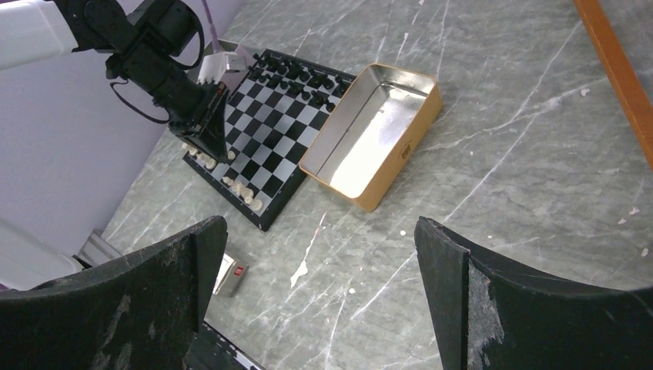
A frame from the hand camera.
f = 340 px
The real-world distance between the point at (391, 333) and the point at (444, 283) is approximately twenty-nine centimetres.
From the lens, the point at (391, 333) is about thirty-seven centimetres away.
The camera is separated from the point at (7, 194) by sixty centimetres.
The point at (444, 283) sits eleven centimetres from the camera.
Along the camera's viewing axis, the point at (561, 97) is thirty-nine centimetres out.
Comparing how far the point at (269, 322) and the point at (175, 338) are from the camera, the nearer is the point at (175, 338).
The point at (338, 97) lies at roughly fifty-three centimetres from the camera.
